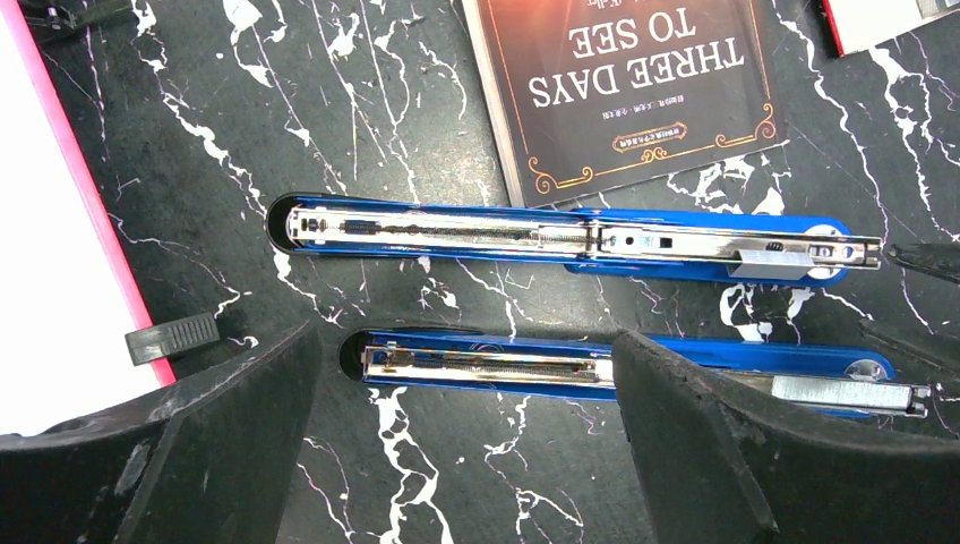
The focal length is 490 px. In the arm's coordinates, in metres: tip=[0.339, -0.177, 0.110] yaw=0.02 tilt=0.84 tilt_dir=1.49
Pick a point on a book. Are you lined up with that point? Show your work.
Book: at (631, 93)
Where the gripper would land if lowered vertically: (445, 304)
Gap right in the image ~ 0.088 m
Gap up in the image ~ 0.101 m
Image right, in the arm's axes = (cos(yaw), sin(yaw)) = (cos(0.02), sin(0.02)) = (1.000, 0.020)
Image up, in the arm's axes = (-sin(yaw), cos(yaw)) = (-0.020, 1.000)
Move = gap right * image right + gap up * image up = 0.088 * (1.000, 0.020) + 0.101 * (-0.020, 1.000) = (0.086, 0.103) m
Target = tip + move = (0.339, -0.177) + (0.086, 0.103) = (0.425, -0.074) m
Distance to move = sqrt(0.086**2 + 0.103**2) = 0.134 m
Lined up (within 0.02 m)? 0.134 >= 0.02, so no
